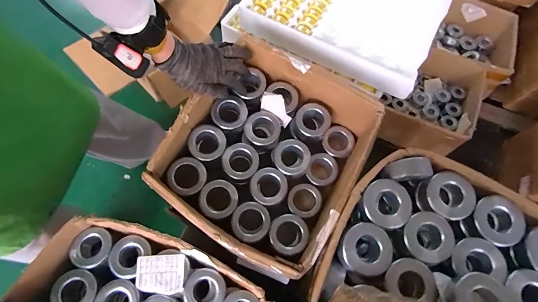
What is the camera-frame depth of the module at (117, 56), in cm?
40.9
